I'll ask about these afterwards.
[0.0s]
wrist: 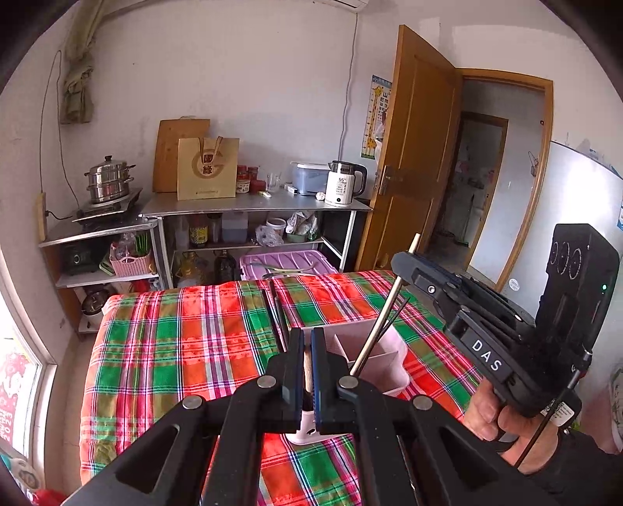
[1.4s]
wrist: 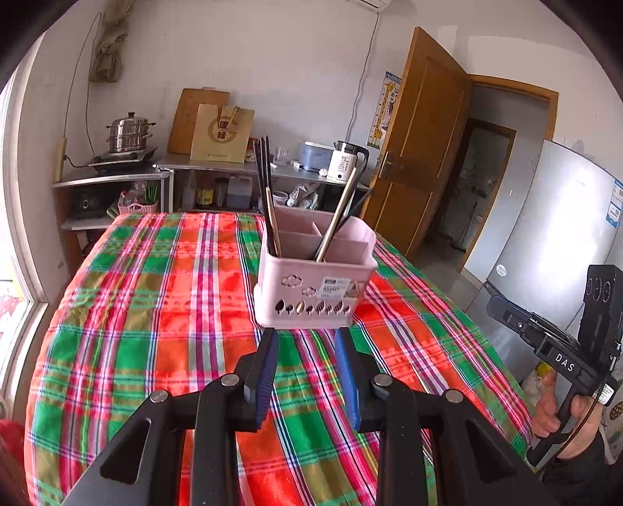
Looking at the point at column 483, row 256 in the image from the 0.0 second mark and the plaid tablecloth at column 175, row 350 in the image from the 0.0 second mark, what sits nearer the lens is the plaid tablecloth at column 175, row 350 in the image from the 0.0 second mark.
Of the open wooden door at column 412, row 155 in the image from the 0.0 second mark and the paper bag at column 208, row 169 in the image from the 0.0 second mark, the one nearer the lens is the paper bag.
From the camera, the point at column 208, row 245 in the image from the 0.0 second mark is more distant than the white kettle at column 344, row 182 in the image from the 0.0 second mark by 7.6 inches.
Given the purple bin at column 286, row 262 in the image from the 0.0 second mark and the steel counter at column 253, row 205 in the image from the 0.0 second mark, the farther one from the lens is the purple bin.
